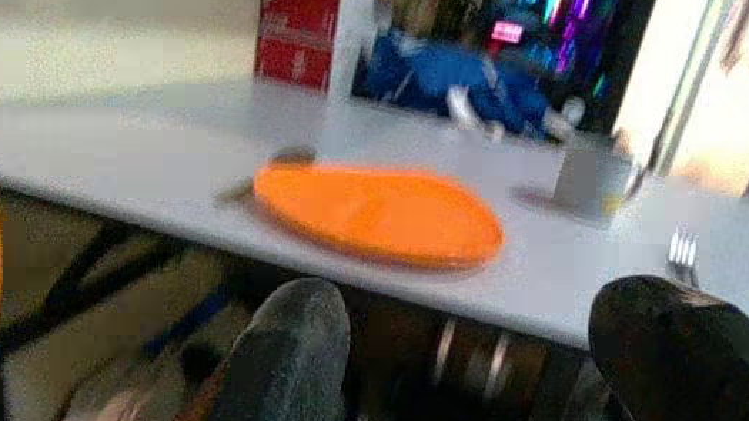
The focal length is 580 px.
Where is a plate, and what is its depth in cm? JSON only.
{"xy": [377, 209], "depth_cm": 52.4}
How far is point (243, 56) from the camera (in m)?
1.04
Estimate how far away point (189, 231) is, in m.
0.42
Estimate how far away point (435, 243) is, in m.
0.47
